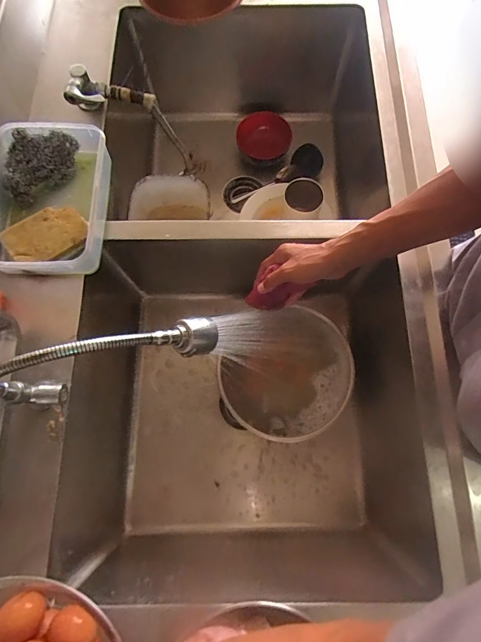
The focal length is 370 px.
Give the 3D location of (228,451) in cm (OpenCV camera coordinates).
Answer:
(-2.4, 27.0, 78.6)

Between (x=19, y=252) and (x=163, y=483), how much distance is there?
0.503 meters

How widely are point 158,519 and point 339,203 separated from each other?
31.49 inches

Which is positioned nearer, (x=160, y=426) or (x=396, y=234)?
(x=396, y=234)

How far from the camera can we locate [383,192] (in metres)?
0.881

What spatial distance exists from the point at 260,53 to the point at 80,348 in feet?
2.768

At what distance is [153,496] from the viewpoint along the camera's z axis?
29.52 inches

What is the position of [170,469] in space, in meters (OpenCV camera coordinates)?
(-0.140, 0.297, 0.765)

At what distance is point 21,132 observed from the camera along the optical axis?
22.43 inches

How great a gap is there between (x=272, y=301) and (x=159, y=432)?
0.378 m

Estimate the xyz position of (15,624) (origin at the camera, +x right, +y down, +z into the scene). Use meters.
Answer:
(-0.237, 0.320, 0.415)

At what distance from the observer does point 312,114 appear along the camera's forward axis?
3.255 feet

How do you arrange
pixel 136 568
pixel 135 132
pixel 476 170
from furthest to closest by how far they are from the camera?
pixel 135 132
pixel 136 568
pixel 476 170

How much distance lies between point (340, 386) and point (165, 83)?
0.934 meters

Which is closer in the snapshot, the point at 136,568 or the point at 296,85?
the point at 136,568

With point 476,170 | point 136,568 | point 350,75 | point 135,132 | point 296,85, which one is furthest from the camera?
point 296,85

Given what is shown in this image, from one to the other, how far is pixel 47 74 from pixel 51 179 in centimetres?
24.2

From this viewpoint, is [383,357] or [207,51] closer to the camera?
[383,357]

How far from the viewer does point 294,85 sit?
37.35 inches

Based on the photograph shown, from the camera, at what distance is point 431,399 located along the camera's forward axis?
52.2 cm

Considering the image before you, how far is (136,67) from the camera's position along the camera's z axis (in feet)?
2.967

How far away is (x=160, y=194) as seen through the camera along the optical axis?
80.6 cm

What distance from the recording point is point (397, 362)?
27.45 inches
